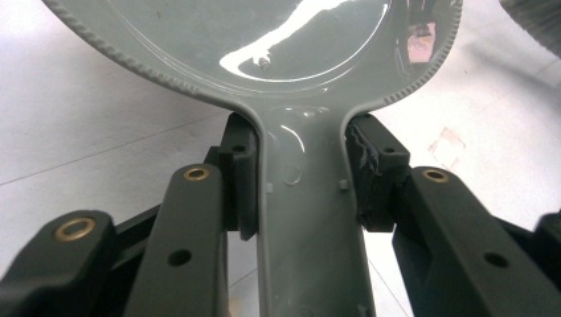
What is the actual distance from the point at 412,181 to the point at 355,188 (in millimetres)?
19

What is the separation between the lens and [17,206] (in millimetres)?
126

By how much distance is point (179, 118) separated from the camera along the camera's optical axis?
0.572 feet

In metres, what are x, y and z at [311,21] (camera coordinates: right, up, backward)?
(0.014, 0.060, -0.126)

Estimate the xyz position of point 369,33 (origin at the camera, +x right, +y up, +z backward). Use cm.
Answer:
(4.1, 5.8, -13.3)

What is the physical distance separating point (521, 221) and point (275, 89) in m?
0.244

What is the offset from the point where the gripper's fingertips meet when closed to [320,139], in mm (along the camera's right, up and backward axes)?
(9, 2, 10)

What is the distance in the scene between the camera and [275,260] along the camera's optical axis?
8.3 centimetres

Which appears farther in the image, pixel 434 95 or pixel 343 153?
pixel 434 95

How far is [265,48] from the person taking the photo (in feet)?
0.386

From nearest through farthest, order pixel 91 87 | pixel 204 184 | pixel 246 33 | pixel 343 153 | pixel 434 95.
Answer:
pixel 204 184
pixel 343 153
pixel 246 33
pixel 91 87
pixel 434 95

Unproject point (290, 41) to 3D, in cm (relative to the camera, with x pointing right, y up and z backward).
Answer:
(0.4, 5.0, -12.1)

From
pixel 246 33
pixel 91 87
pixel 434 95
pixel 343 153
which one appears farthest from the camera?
pixel 434 95

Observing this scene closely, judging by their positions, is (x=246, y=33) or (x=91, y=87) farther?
(x=91, y=87)

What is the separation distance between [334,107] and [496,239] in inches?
2.46

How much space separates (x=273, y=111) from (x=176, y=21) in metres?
0.050

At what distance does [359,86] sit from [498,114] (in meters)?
0.269

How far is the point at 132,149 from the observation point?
0.509 ft

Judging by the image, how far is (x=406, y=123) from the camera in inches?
9.57

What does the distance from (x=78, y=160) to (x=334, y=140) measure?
0.422 feet

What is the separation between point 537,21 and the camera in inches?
12.25

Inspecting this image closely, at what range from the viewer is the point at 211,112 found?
18.4 centimetres

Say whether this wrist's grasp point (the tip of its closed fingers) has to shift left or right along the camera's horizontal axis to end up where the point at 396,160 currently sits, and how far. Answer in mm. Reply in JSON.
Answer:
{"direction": "right", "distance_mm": 27}

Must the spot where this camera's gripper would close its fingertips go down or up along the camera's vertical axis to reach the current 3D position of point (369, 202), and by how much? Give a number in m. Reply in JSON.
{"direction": "down", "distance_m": 0.018}

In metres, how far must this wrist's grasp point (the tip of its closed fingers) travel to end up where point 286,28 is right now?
0.053

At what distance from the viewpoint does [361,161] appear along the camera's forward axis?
0.290ft

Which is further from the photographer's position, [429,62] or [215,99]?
[429,62]
